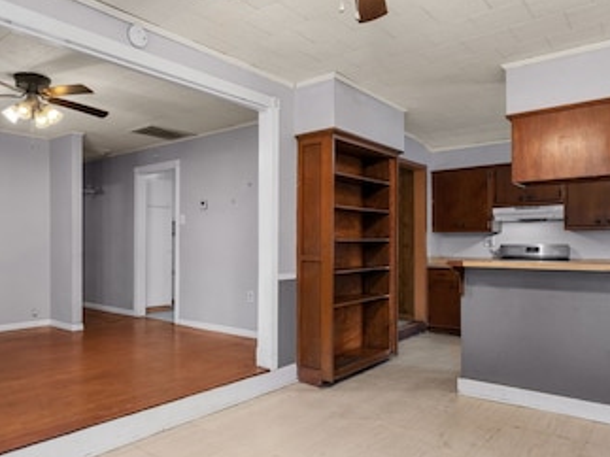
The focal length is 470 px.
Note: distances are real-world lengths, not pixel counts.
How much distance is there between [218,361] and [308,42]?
110 inches

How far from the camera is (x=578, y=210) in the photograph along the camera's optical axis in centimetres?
552

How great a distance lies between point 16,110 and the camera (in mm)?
4011

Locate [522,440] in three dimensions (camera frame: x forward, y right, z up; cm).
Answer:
(293, 131, -130)

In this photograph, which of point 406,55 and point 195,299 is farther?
point 195,299

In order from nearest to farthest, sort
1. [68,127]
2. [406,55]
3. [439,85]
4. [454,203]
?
[406,55] < [439,85] < [68,127] < [454,203]

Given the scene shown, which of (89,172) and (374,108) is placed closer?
(374,108)

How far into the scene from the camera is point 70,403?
294 centimetres

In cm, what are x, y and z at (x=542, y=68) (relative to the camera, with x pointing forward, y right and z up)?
(377, 179, 121)

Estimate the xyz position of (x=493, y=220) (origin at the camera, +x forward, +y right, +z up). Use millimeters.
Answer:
(6224, 2385, 95)

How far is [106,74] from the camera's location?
12.8 ft

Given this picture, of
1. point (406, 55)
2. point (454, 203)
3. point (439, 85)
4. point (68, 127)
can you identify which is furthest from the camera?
point (454, 203)

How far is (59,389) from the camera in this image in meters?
3.22

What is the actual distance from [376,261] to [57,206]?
411 cm

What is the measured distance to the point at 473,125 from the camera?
5741 mm

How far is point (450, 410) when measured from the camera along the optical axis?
3.41 m

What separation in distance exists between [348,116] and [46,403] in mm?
3264

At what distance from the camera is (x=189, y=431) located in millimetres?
2928

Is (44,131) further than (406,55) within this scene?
Yes

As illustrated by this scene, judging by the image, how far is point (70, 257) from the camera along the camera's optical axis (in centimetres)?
563

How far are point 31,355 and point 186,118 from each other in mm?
2951

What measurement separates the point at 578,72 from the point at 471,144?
9.74ft

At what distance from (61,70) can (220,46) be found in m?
1.45
